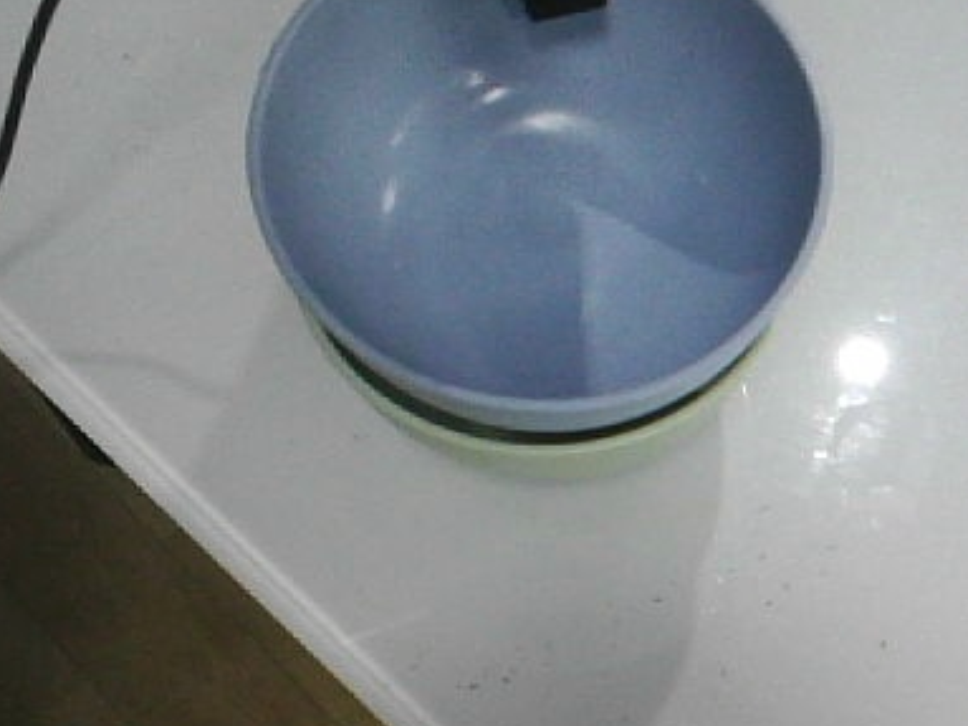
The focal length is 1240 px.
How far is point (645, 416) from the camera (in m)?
0.314
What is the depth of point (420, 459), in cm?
37.2
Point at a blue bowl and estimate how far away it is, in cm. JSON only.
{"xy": [544, 223], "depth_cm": 37.4}
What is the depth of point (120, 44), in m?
0.425
